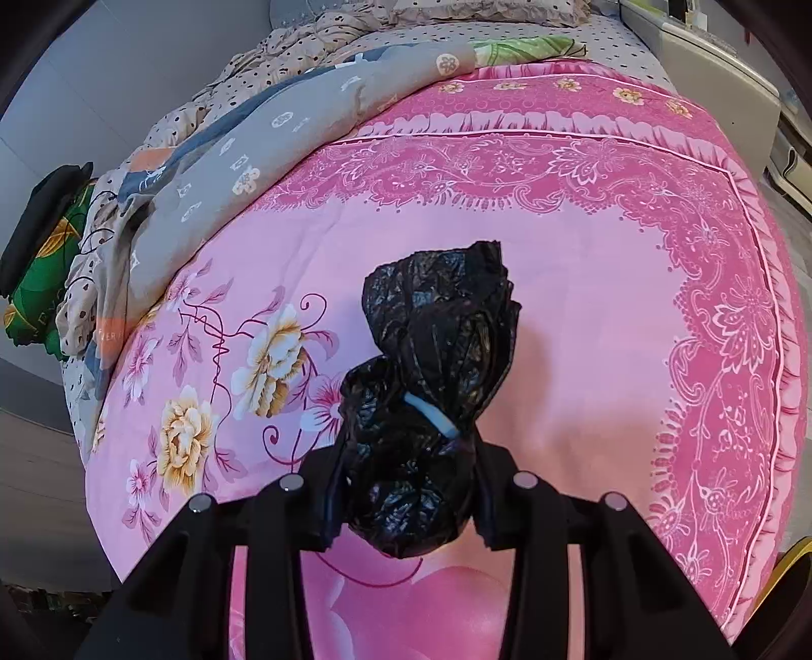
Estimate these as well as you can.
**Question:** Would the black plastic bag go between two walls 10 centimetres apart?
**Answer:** Yes.

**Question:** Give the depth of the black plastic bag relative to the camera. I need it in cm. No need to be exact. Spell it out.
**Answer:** Eleven centimetres.

